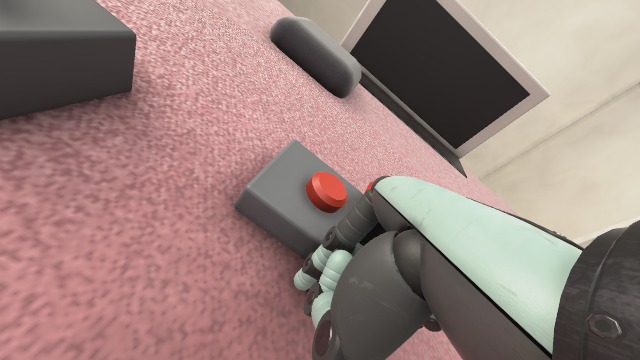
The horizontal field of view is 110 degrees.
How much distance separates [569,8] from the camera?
204.5cm

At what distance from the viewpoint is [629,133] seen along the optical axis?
194.5 cm

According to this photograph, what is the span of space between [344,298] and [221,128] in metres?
0.195

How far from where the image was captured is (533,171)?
8.115ft

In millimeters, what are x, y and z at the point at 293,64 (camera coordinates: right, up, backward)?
(-50, 218, -429)

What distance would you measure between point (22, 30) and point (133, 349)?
6.27 inches

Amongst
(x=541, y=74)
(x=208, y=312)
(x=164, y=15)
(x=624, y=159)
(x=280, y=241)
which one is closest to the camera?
(x=208, y=312)

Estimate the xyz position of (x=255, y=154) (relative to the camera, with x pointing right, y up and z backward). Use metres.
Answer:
(-0.063, 0.025, -0.223)

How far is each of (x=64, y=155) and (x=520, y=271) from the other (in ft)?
0.686

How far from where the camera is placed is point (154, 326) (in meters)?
0.111

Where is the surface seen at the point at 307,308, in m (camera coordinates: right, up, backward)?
(-0.007, -0.067, -0.119)

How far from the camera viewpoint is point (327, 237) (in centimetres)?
14.4

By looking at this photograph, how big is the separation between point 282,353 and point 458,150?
80.2 centimetres

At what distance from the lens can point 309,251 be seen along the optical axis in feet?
0.563

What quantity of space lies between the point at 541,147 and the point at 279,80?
11.231 feet

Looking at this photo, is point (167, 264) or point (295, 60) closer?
point (167, 264)

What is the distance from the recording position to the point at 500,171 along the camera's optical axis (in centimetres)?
286.3

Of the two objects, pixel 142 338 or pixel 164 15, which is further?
pixel 164 15

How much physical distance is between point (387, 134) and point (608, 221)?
2338 mm

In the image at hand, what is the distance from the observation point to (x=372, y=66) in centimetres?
69.1

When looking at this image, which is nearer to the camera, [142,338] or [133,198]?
[142,338]

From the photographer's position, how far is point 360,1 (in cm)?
244.9

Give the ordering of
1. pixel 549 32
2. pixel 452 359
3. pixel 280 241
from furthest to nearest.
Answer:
pixel 549 32, pixel 452 359, pixel 280 241
